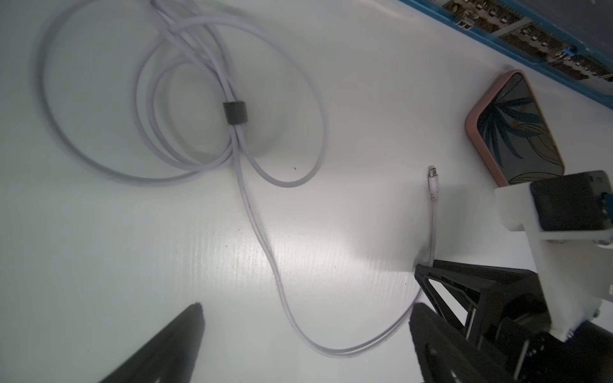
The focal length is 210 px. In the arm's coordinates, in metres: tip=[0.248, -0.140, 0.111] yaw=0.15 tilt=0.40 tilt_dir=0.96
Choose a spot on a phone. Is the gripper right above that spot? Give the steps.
Phone: at (507, 129)
Spot straight below the gripper: (274, 230)
Gap right in the picture ~ 0.239 m
Gap up in the picture ~ 0.082 m
Picture right, in the arm's axes = (cos(yaw), sin(yaw)) = (cos(0.15), sin(0.15)) = (0.989, 0.149)
Picture up, in the arm's axes = (-sin(yaw), cos(yaw)) = (-0.149, 0.989)
Move = gap right * picture right + gap up * picture up = 0.239 * (0.989, 0.149) + 0.082 * (-0.149, 0.989) = (0.224, 0.117) m
Goal = tip + move = (0.248, -0.140) + (0.224, 0.117) = (0.472, -0.023) m
Length of the move = sqrt(0.224**2 + 0.117**2) = 0.253 m
Lined up (within 0.02 m)? 0.253 >= 0.02, so no
